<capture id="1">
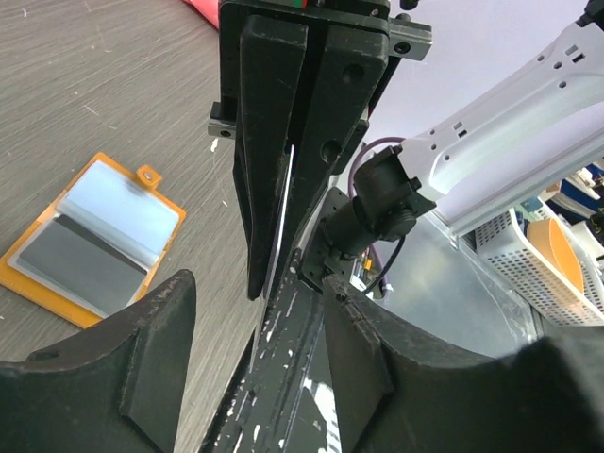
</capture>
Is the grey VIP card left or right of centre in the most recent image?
Left
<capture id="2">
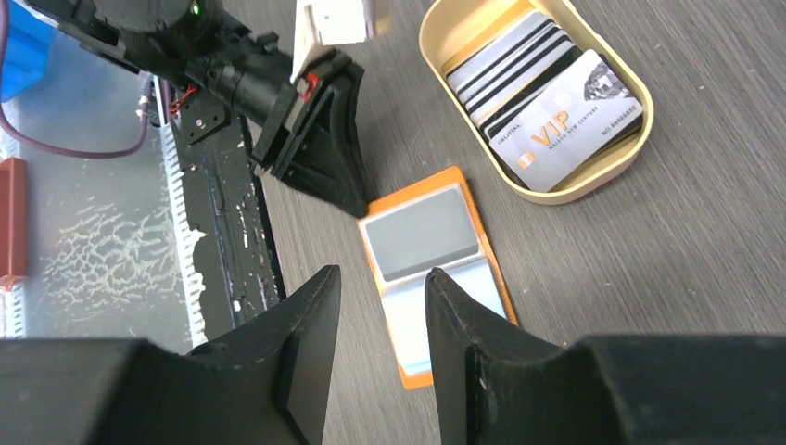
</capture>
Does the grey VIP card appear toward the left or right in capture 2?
Right
